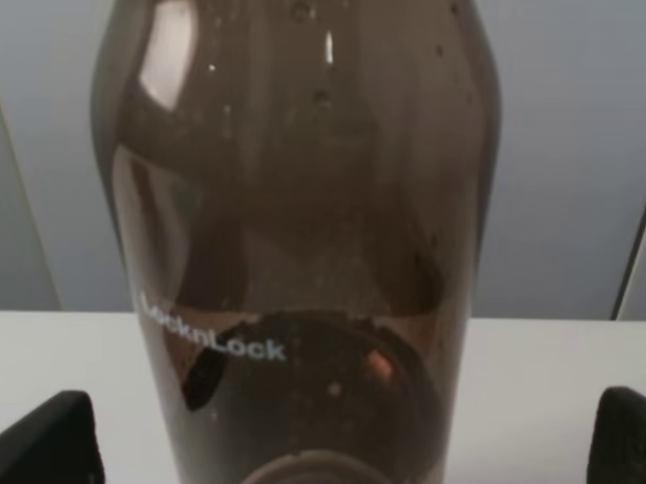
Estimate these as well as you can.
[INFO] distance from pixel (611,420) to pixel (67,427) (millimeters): 96
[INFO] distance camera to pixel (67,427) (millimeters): 111
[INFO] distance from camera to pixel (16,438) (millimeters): 98
